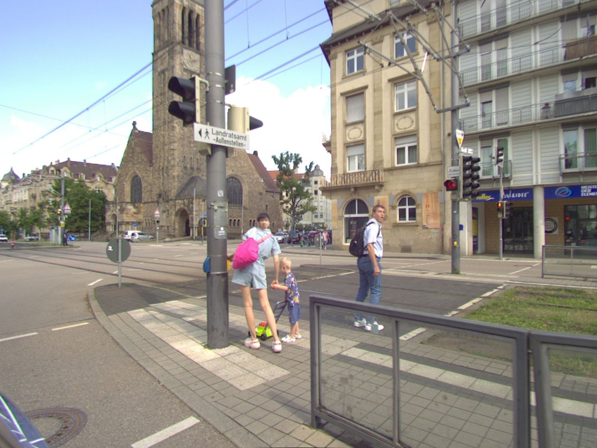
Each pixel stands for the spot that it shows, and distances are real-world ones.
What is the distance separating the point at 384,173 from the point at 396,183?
1164 millimetres

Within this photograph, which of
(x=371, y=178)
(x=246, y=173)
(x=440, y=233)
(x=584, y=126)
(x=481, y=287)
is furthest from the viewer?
(x=246, y=173)

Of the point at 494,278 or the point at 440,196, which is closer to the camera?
the point at 494,278

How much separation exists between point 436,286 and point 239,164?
69.4 meters

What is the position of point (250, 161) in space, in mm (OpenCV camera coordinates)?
(-9969, -12661, 77675)

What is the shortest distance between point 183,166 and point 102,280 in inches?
2198

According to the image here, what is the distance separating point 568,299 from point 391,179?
18.2 m

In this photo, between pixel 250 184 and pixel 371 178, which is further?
pixel 250 184

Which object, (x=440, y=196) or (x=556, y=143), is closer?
(x=556, y=143)

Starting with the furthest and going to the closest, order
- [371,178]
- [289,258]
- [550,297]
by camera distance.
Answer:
[371,178]
[550,297]
[289,258]

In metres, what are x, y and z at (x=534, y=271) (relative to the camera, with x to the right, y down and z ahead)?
(8.33, 1.63, 13.06)

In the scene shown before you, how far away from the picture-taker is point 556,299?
7.43m

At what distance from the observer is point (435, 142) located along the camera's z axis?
23.3 meters

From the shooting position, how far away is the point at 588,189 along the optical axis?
18.9m

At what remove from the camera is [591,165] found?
1864 centimetres

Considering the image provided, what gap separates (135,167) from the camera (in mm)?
70783

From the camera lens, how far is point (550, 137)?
19.6 m

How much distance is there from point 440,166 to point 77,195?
7401 centimetres

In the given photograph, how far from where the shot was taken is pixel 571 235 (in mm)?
22611

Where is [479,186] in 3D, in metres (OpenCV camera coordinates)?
(5.79, -1.18, 11.87)

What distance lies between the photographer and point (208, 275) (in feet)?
39.8

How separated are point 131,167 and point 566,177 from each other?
231ft

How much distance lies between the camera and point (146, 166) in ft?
224
